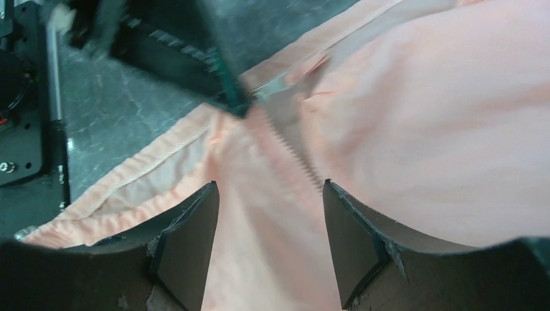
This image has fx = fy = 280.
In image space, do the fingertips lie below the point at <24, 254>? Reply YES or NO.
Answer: NO
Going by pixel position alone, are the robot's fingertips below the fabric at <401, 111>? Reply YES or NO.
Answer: YES
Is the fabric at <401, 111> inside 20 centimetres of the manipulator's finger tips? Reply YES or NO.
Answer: YES
